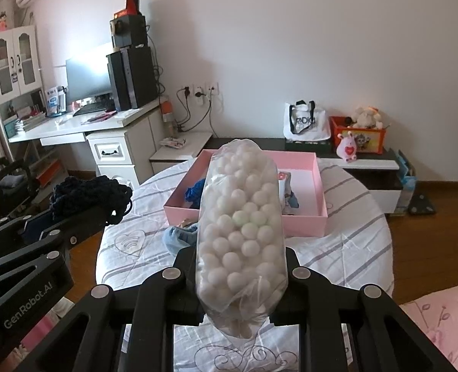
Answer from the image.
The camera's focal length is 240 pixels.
Of the light blue sock @ 180,239 and the spot at pixel 218,216, the camera is closer to the spot at pixel 218,216.
Of the spot at pixel 425,205 and the spot at pixel 222,338, the camera is closer to the spot at pixel 222,338.
Of the spot at pixel 208,159 and the spot at pixel 55,267, the camera is closer to the spot at pixel 55,267.
distance from the spot at pixel 222,338 to the spot at pixel 55,267 is roughly 9 inches
